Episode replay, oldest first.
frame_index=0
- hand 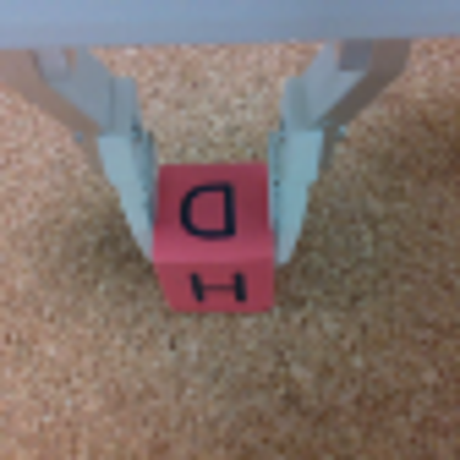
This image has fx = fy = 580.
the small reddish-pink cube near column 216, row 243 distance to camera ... 163 mm
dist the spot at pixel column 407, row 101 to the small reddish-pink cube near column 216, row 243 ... 116 mm
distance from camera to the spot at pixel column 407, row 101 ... 233 mm
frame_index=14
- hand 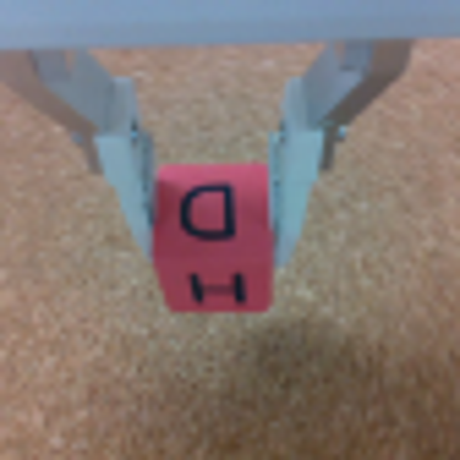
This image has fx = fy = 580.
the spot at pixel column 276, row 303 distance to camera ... 262 mm
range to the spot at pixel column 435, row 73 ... 332 mm
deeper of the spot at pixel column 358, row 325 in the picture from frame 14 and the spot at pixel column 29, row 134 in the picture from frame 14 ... the spot at pixel column 29, row 134 in the picture from frame 14
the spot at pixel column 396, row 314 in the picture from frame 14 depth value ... 253 mm
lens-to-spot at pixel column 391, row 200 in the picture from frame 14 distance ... 287 mm
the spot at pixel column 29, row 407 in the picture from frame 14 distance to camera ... 244 mm
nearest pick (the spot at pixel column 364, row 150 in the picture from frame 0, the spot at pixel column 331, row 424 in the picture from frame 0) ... the spot at pixel column 331, row 424 in the picture from frame 0
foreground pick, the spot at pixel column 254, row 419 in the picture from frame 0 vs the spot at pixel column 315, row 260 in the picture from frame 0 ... the spot at pixel column 254, row 419 in the picture from frame 0
